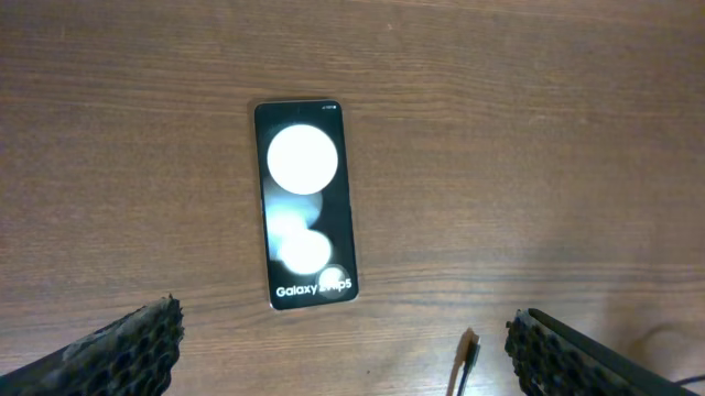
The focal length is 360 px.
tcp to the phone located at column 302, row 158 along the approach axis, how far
0.203 m.
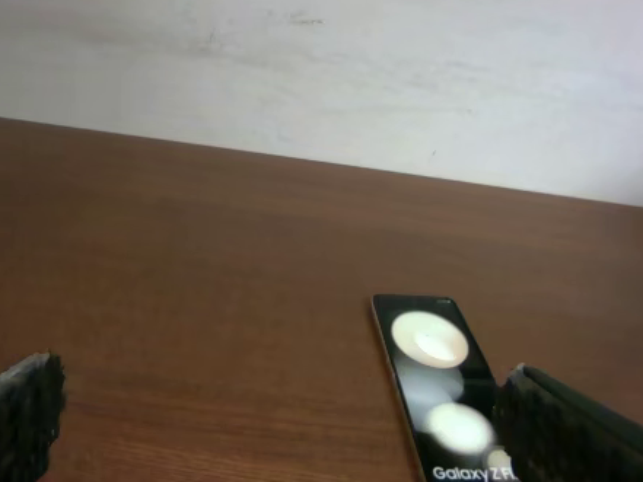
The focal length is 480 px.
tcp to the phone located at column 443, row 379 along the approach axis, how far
0.167 m.
